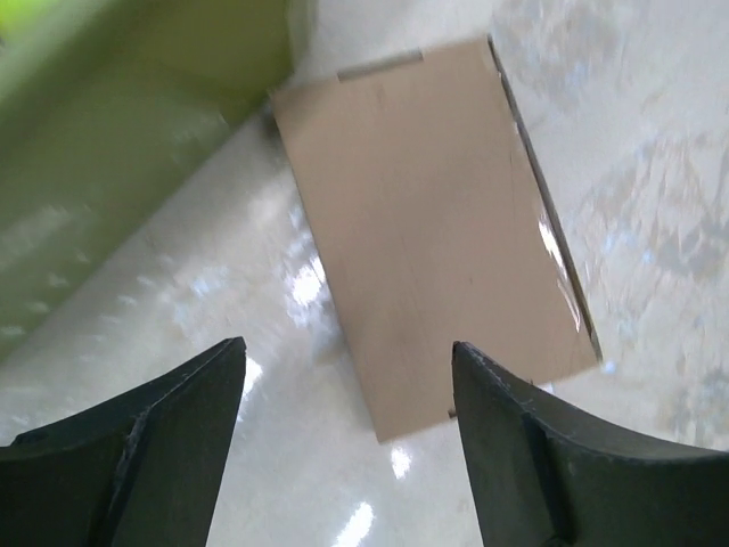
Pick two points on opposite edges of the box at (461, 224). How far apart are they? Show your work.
Actual span ~ 13.1 cm
Opposite edges: (325, 269), (548, 196)
Span in the image = sqrt((548 - 325)**2 + (269 - 196)**2) = 235 px
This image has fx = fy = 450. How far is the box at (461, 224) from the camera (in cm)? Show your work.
Depth = focal length * actual span / span in the image = 450 * 13.1 / 235 = 25.1 cm
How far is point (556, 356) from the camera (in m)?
0.243
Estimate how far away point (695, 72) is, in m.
0.300
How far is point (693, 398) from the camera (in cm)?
28.3
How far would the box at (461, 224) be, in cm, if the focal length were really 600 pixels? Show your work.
Depth = focal length * actual span / span in the image = 600 * 13.1 / 235 = 33.4 cm
